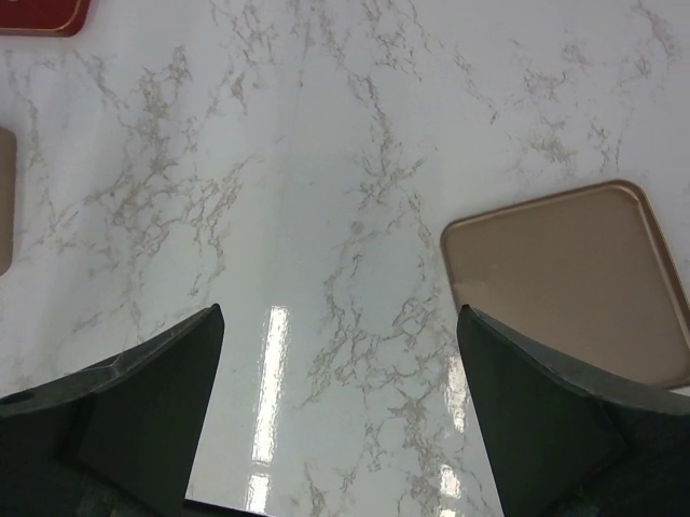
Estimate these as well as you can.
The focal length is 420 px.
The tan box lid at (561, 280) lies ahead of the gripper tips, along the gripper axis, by 6 inches.
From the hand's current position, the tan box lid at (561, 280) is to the right.
